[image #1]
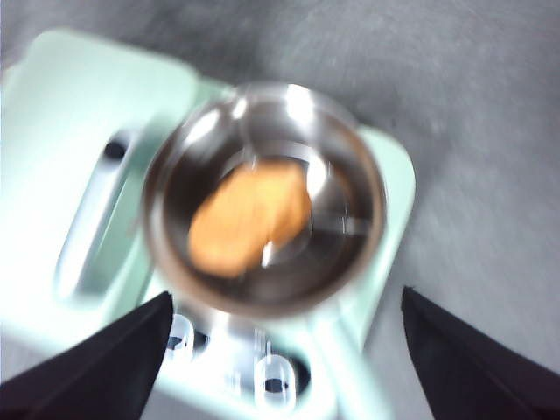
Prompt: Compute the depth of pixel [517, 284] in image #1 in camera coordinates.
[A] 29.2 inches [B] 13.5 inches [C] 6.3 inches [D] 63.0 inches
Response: B

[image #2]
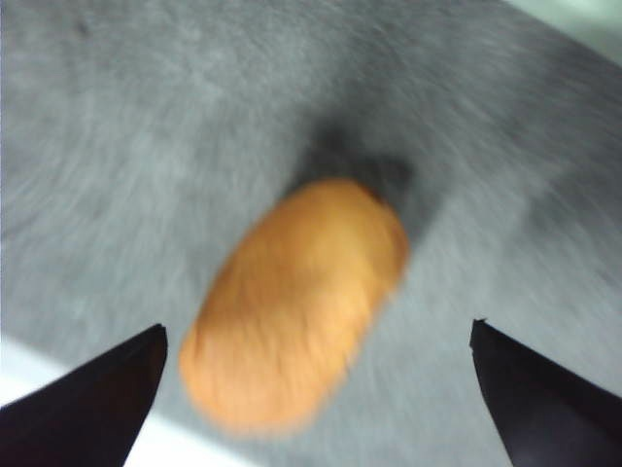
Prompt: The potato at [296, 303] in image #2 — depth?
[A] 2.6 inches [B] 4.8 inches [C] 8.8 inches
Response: B

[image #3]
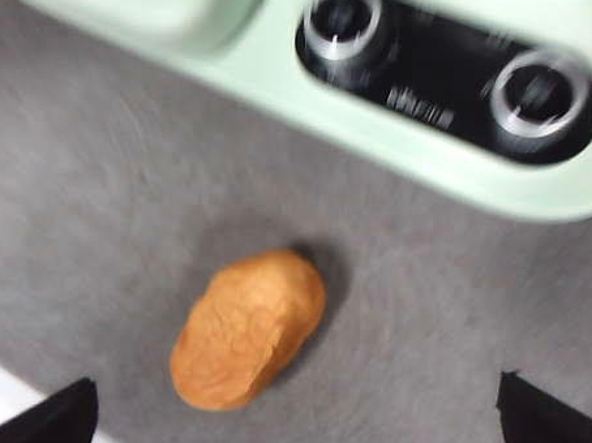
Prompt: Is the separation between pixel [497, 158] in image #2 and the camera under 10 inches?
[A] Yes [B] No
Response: A

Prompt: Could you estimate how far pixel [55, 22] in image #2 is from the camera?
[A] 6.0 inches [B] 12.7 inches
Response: A

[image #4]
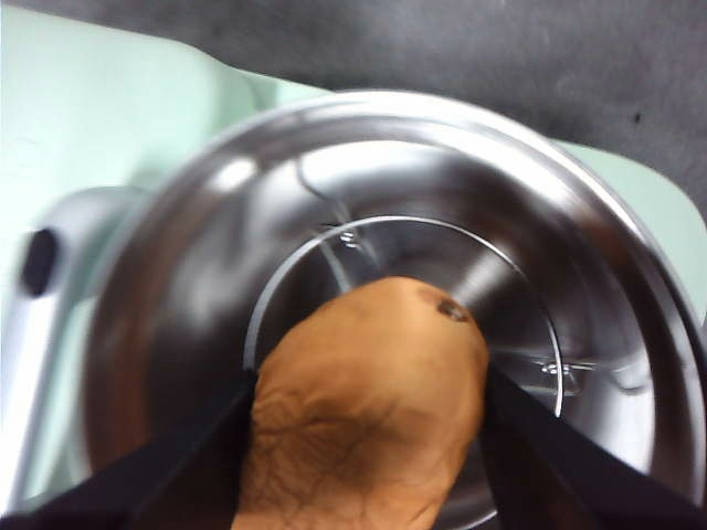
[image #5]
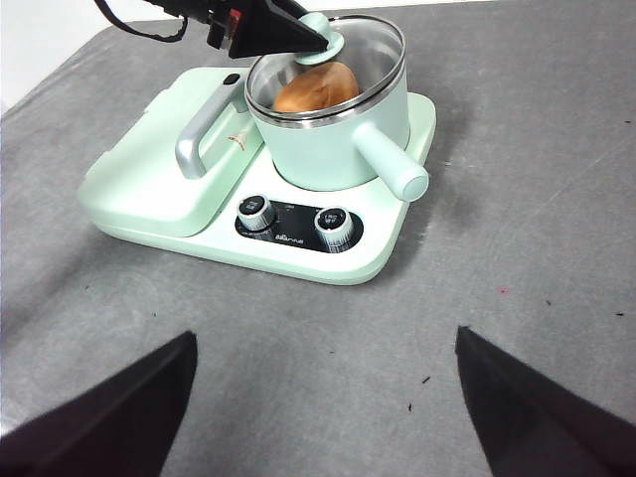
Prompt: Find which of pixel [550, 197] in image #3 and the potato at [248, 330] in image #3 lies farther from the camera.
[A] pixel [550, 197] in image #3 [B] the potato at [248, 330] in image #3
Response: B

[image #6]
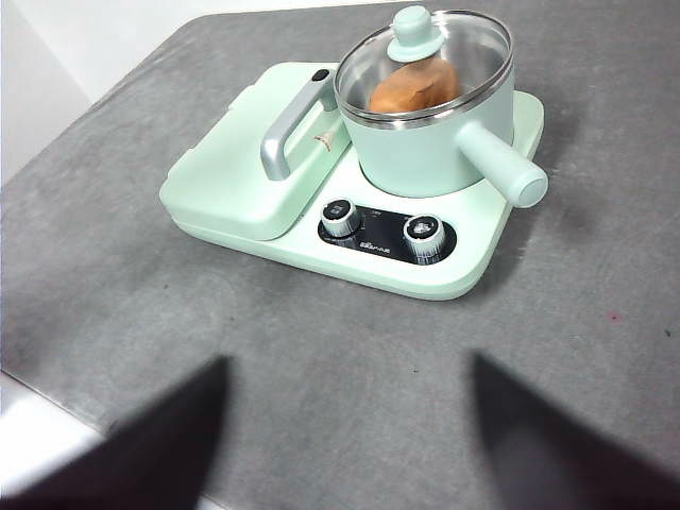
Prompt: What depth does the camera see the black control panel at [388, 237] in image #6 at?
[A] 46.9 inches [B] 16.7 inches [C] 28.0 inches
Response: B

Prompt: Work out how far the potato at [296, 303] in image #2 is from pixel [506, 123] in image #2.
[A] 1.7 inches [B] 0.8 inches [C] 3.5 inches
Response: C

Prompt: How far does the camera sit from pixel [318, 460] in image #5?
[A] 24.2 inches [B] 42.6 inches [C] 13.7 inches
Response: C

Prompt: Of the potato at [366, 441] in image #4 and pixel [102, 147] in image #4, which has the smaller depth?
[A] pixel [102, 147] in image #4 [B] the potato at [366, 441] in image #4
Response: B

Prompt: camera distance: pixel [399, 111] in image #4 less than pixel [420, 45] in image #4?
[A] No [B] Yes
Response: B

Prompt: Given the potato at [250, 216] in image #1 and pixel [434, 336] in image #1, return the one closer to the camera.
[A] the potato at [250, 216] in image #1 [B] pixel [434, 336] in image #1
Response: B

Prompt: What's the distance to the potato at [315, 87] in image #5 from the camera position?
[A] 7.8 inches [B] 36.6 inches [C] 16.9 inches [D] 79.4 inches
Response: C

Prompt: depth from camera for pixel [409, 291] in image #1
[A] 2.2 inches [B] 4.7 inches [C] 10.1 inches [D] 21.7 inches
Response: B

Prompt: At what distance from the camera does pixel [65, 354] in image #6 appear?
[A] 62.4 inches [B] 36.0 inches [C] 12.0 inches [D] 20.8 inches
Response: D

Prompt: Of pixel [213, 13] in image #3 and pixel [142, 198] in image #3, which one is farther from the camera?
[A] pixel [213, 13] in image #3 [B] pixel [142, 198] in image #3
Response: B

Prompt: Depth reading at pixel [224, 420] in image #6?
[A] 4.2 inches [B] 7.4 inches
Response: A

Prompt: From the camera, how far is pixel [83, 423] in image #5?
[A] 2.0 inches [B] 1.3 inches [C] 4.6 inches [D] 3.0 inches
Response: D

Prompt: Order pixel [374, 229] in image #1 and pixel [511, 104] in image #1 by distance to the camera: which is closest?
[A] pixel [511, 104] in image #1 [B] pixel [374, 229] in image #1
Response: B

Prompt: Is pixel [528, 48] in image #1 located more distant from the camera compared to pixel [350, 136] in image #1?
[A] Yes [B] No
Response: A

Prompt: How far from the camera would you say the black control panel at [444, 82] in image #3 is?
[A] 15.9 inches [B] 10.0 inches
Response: B

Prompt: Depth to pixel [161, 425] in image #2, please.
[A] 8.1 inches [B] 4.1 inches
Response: A

